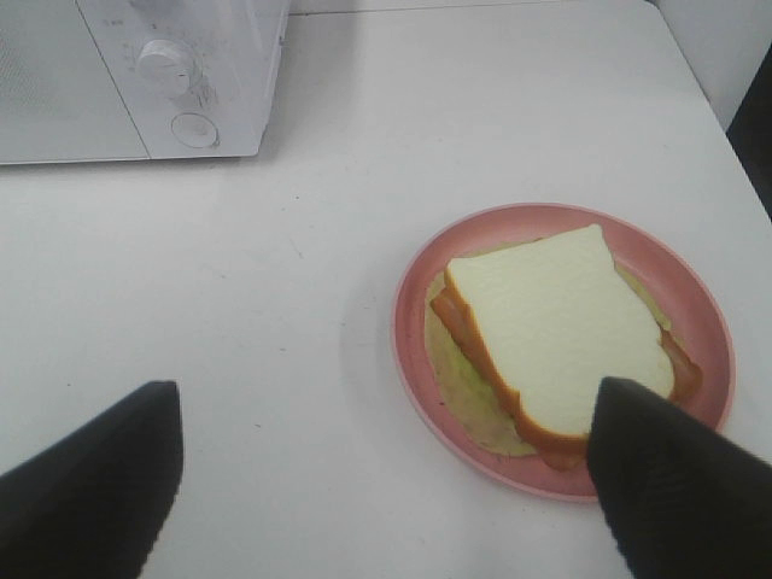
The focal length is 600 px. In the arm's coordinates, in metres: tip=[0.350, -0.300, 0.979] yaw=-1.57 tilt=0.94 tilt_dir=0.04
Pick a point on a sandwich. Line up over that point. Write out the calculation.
Sandwich: at (550, 320)
Where the gripper would land: (401, 571)
Error right in the picture ≈ 0.092 m
Error up in the picture ≈ 0.126 m
Picture right, in the arm's axes = (cos(yaw), sin(yaw)) = (cos(-1.57), sin(-1.57)) = (0.001, -1.000)
Picture up, in the arm's axes = (-sin(yaw), cos(yaw)) = (1.000, 0.001)
Move = error right * picture right + error up * picture up = 0.092 * (0.001, -1.000) + 0.126 * (1.000, 0.001) = (0.126, -0.092) m
New position = tip + move = (0.350, -0.300) + (0.126, -0.092) = (0.476, -0.392) m
Length of the move = sqrt(0.126^2 + (-0.092)^2) = 0.156 m
Lined up already (within 0.02 m)? 0.156 >= 0.02, so no
